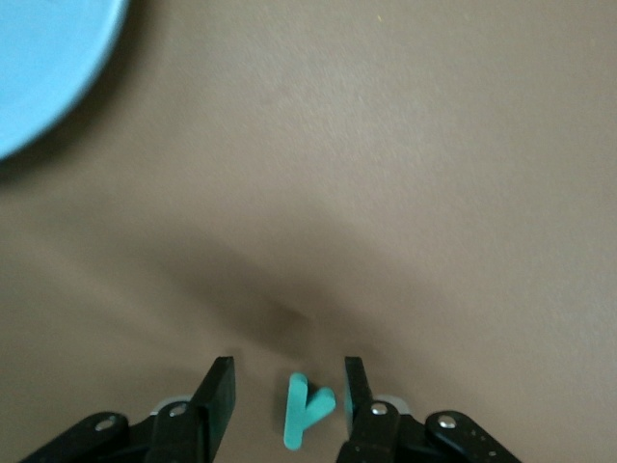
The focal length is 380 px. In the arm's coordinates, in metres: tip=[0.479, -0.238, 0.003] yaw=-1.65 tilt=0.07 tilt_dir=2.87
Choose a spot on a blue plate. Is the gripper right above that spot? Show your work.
Blue plate: pixel (56, 42)
Where the gripper would land: (290, 363)
Gap right in the picture ≈ -0.093 m
Gap up in the picture ≈ 0.143 m
Picture right, in the arm's axes = (cos(yaw), sin(yaw)) = (cos(-1.65), sin(-1.65)) = (-0.079, -0.997)
Picture up, in the arm's axes = (-sin(yaw), cos(yaw)) = (0.997, -0.079)
Move = gap right × picture right + gap up × picture up = -0.093 × (-0.079, -0.997) + 0.143 × (0.997, -0.079) = (0.150, 0.081) m
New position = tip + move = (0.479, -0.238) + (0.150, 0.081) = (0.629, -0.157) m
Length of the move = √(0.150² + 0.081²) = 0.170 m
Lined up (within 0.02 m)? 0.170 ≥ 0.02, so no
